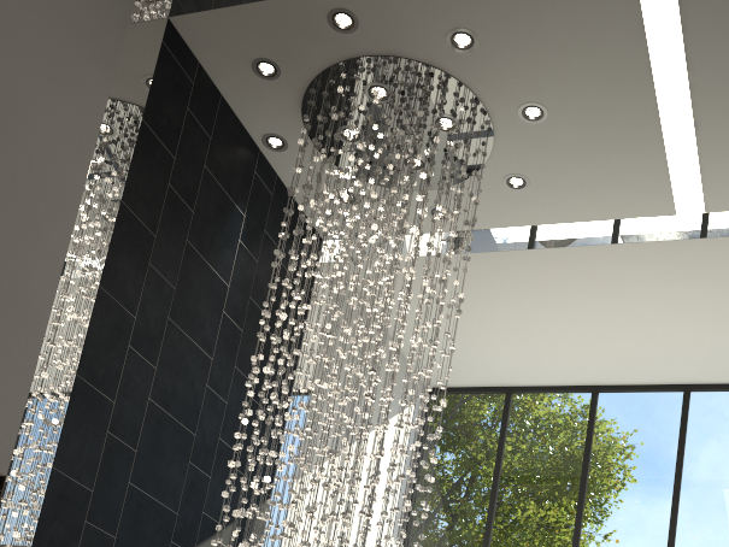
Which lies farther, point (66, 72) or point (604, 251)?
point (604, 251)

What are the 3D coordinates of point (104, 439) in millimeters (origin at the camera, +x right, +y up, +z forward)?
(-1518, -935, 6092)

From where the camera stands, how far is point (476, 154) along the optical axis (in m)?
7.67

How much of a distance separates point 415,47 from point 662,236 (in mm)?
2409

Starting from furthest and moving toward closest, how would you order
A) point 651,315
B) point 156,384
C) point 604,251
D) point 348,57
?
1. point 651,315
2. point 604,251
3. point 348,57
4. point 156,384

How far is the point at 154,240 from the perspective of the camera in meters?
6.78

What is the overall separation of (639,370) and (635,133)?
10.6ft

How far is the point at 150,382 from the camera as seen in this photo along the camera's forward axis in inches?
258

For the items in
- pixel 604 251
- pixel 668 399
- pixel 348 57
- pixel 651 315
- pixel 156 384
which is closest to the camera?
pixel 156 384

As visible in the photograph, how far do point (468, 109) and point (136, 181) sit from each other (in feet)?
7.14

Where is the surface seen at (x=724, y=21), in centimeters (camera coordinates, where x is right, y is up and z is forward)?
(198, 132, 634)

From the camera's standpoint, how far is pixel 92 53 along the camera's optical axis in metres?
6.42

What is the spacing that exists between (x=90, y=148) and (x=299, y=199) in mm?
2437

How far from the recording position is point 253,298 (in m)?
7.82

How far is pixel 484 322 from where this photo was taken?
9.57m

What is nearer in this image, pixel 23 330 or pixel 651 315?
pixel 23 330

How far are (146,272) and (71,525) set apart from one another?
5.48 ft

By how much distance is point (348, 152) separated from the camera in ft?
25.9

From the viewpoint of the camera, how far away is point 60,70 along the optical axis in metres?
6.15

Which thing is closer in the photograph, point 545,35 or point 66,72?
point 66,72

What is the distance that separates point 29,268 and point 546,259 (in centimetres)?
427

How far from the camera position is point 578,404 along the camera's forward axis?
1019cm

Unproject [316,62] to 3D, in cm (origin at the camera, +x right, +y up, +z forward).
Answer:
(-30, 126, 723)
